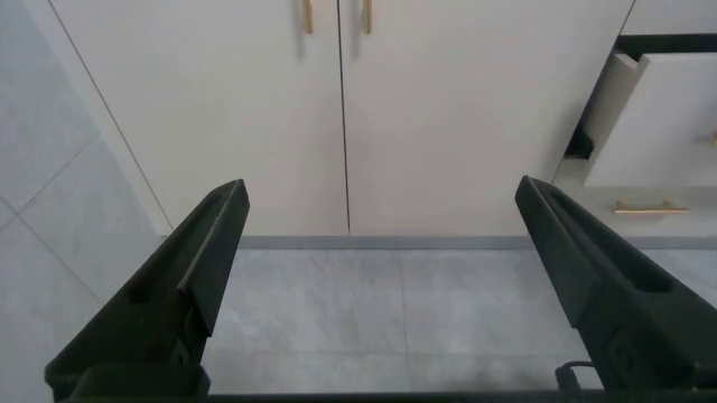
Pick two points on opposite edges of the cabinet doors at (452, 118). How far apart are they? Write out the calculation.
Physical span ≈ 36.8 cm
Endpoints: (345, 118), (578, 118)
Span in pixels = 578 - 345 = 233 px
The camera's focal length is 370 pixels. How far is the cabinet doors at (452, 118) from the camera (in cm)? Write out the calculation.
Depth = focal length · physical span / span in pixels = 370 · 36.8 / 233 = 58.4 cm
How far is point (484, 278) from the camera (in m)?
0.829
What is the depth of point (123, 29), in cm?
47.4
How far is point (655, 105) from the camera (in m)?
0.501
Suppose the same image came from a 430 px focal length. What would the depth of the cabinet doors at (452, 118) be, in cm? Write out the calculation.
Depth = focal length · physical span / span in pixels = 430 · 36.8 / 233 = 67.9 cm
